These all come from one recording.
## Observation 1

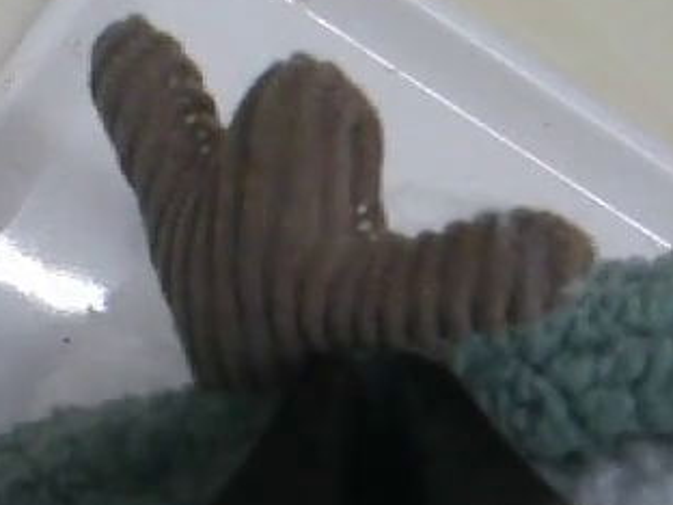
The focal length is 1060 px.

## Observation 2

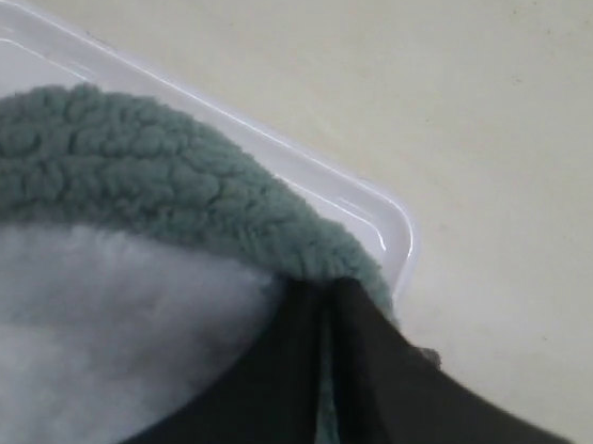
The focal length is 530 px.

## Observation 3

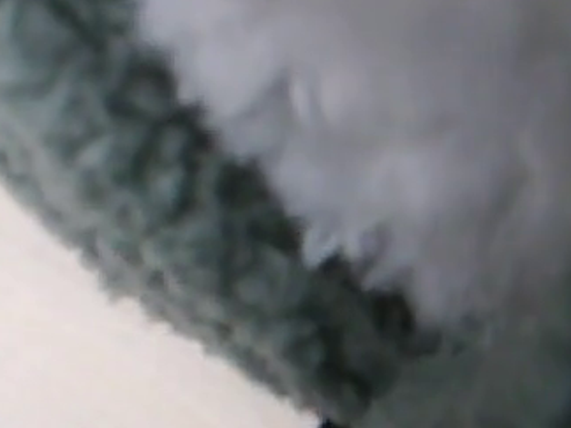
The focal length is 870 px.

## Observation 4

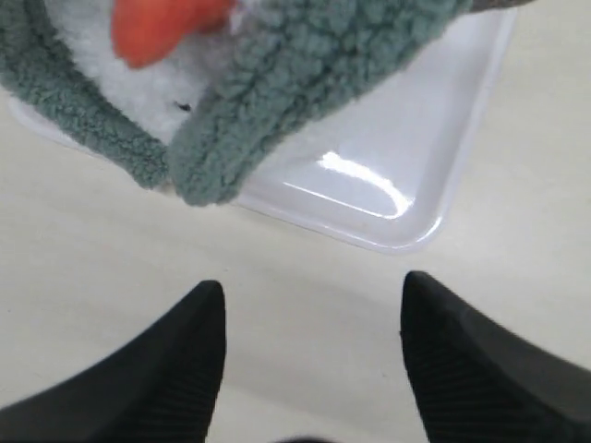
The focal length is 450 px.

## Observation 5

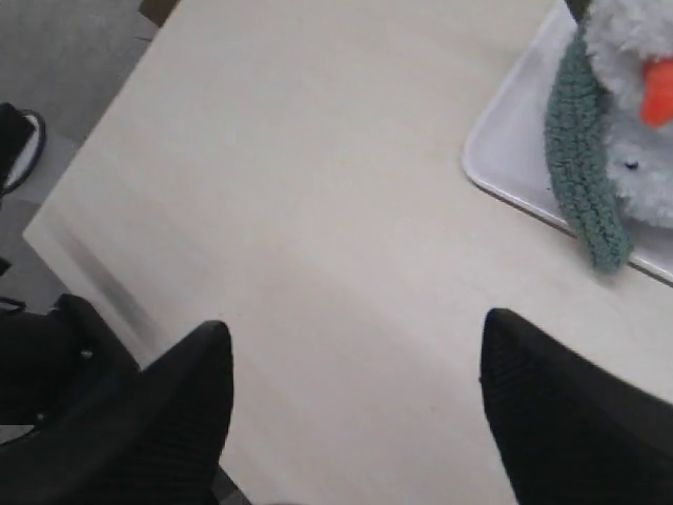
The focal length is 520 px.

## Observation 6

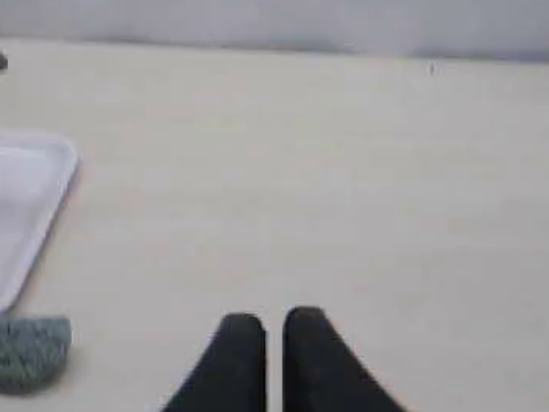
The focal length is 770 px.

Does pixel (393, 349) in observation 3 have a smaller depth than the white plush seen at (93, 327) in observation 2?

Yes.

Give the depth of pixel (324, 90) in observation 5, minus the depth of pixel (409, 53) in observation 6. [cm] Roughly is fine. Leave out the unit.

-20

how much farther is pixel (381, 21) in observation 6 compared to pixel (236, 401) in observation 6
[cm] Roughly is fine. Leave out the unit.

60

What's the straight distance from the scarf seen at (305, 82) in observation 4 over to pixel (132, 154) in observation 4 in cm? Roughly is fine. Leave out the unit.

14

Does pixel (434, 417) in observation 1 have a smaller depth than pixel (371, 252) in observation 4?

Yes.

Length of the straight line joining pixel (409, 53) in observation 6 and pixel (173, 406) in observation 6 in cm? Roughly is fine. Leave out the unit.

65

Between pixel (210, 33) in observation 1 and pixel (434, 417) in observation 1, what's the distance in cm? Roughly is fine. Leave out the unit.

17

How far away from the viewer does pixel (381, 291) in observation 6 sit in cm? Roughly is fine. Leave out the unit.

43

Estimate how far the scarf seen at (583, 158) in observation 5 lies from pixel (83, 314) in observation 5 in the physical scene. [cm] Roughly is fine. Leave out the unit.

47

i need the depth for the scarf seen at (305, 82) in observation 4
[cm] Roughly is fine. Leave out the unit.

11

